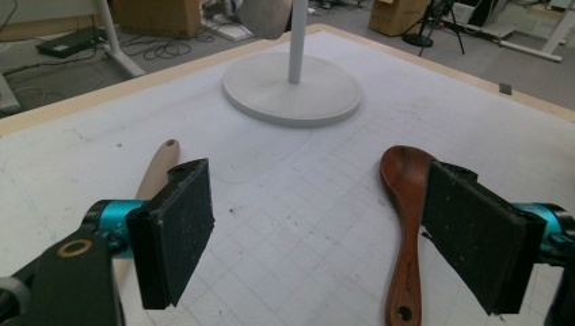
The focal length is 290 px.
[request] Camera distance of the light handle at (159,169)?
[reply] around 10.8 in
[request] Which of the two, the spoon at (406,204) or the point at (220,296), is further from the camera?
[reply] the spoon at (406,204)
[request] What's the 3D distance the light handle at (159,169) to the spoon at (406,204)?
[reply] around 9.2 in
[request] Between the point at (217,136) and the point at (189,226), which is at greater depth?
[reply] the point at (217,136)
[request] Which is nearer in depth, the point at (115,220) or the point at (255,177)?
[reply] the point at (115,220)
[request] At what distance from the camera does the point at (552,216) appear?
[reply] around 2.8 in
